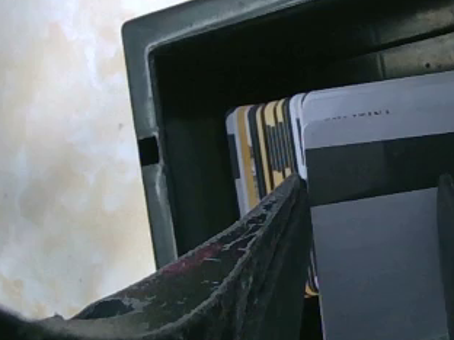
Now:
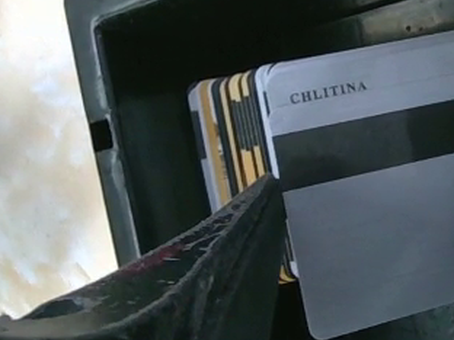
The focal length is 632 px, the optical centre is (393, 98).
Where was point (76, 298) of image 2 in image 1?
on the gripper
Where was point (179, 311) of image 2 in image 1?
on the gripper
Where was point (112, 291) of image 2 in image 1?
on the gripper
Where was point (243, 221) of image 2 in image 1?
on the gripper
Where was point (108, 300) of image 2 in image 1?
on the gripper
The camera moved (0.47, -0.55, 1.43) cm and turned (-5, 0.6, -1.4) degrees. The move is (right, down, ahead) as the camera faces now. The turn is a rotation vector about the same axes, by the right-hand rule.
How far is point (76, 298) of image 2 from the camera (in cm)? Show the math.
Match in image 1: it moves with the camera, so can't triangulate
Estimated depth ≈ 7.8 cm
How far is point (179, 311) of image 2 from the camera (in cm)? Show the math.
Match in image 1: it moves with the camera, so can't triangulate
Estimated depth ≈ 7.2 cm
